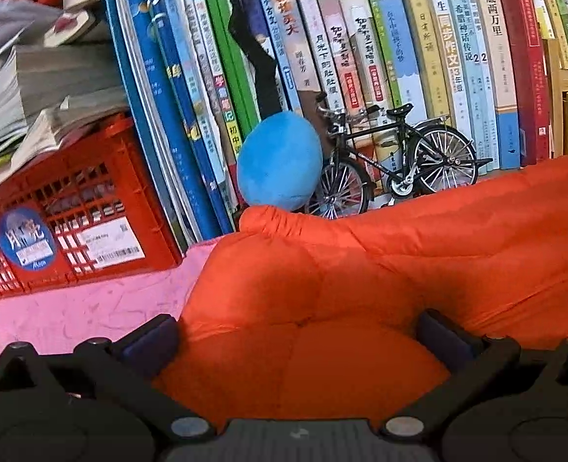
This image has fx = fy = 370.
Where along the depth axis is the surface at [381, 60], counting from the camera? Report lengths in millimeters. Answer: 279 mm.
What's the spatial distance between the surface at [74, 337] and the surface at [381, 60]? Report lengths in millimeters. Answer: 345 mm.
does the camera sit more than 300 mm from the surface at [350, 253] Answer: No.
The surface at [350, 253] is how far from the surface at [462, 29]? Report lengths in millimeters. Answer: 246 mm.
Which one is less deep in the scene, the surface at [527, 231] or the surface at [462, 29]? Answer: The surface at [527, 231].
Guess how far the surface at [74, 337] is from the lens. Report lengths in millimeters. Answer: 255 mm.
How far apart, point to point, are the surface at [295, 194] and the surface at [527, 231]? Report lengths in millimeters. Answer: 163 mm.
